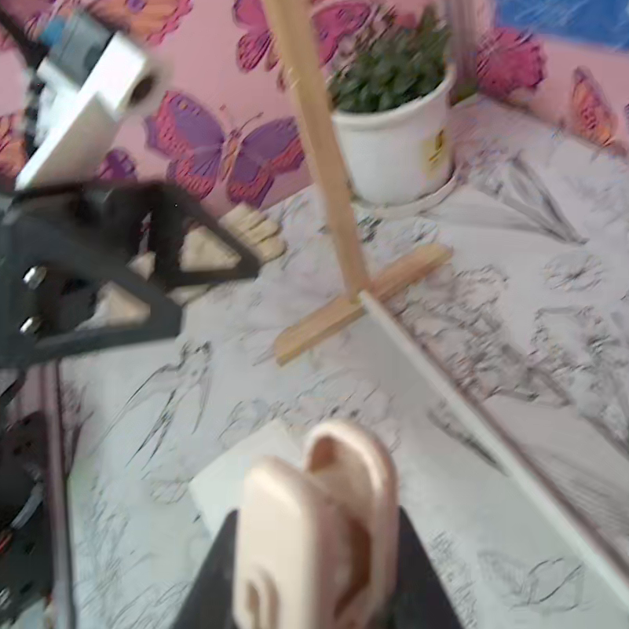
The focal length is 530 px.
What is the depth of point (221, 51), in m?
0.720
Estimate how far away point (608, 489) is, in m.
0.390
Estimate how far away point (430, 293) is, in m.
0.577
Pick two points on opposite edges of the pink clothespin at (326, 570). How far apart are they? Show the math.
Actual size: about 2.2 cm
Edges: (235, 567), (395, 574)
Apparent size = sqrt((395 - 235)^2 + (574 - 567)^2) = 160 px
